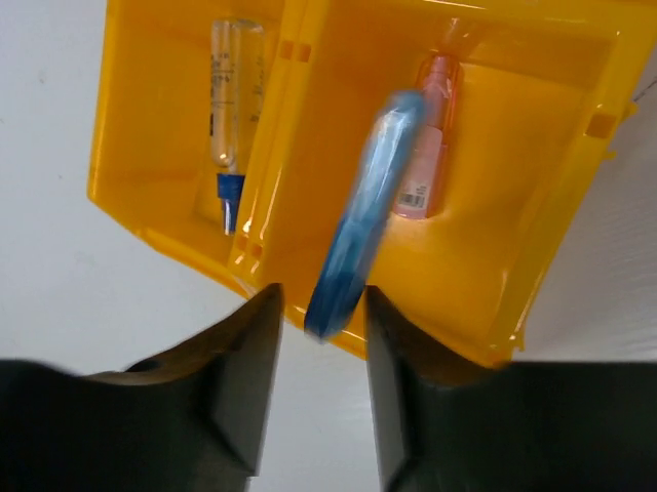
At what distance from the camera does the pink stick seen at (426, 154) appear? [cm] 20.9cm
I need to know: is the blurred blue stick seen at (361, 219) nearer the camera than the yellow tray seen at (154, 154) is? yes
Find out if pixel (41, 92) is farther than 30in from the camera no
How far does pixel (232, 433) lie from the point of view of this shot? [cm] 8.3cm
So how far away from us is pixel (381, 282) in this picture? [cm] 24.5cm
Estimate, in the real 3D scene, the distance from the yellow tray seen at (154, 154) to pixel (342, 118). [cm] 13.0cm
